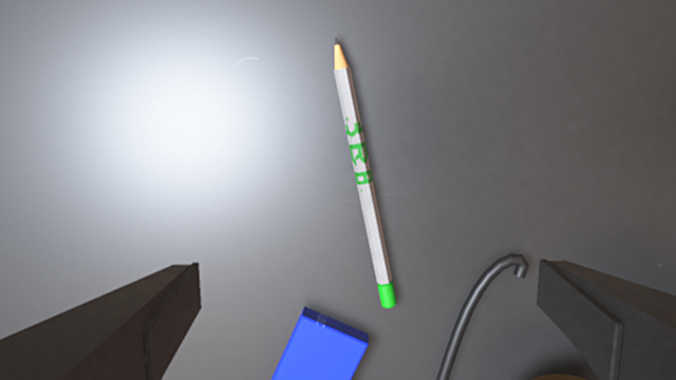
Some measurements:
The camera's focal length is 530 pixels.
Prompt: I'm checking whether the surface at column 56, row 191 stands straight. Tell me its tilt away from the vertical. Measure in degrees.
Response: 90°

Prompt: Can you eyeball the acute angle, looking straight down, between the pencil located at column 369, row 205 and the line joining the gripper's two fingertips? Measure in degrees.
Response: 78°

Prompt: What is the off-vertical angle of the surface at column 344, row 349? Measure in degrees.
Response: 90°

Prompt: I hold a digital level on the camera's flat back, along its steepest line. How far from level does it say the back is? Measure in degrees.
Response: 13°

